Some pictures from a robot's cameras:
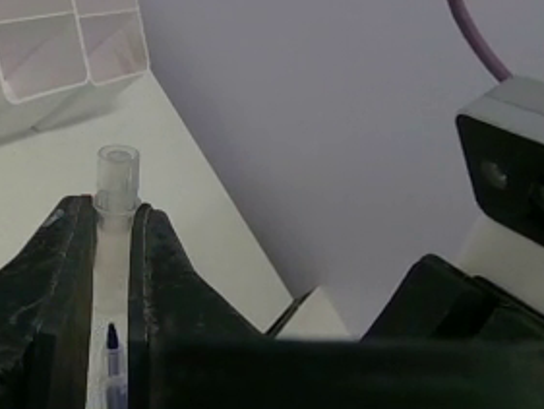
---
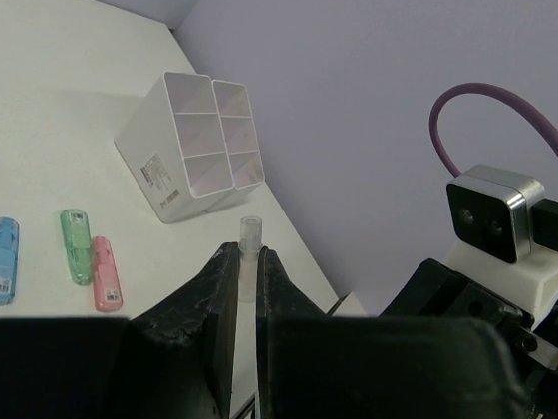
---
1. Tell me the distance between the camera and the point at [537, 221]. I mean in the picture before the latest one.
~22.1 centimetres
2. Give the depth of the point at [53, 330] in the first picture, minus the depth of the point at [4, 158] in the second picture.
-31.2 centimetres
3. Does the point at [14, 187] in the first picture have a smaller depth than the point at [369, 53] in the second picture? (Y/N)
Y
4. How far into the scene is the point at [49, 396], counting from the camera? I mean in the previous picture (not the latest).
~6.9 centimetres
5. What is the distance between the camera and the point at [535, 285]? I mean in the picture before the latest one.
~22.7 centimetres
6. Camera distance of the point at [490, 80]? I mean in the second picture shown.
~63.3 centimetres
